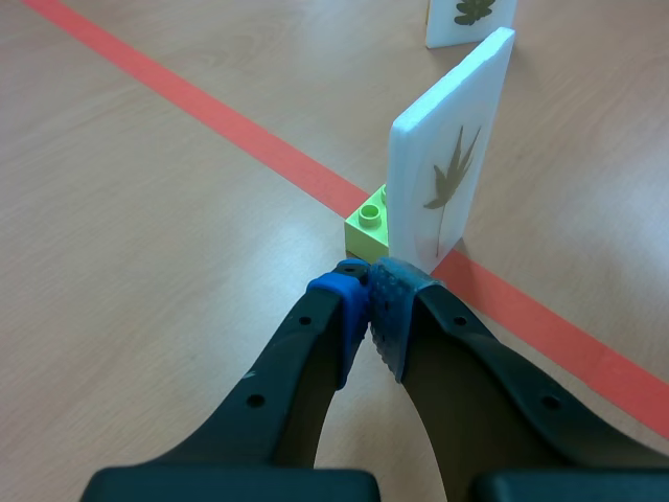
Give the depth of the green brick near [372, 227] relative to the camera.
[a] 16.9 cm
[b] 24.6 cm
[a] 16.9 cm
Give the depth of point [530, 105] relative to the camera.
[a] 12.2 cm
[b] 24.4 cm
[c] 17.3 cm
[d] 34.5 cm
[b] 24.4 cm
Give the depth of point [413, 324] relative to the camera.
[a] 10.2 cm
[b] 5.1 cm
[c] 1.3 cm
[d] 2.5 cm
[a] 10.2 cm
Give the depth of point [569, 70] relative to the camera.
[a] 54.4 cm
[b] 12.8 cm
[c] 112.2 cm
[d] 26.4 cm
[d] 26.4 cm
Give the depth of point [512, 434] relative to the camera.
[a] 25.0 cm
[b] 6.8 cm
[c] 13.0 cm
[b] 6.8 cm
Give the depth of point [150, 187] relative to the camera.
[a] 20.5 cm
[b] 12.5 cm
[a] 20.5 cm
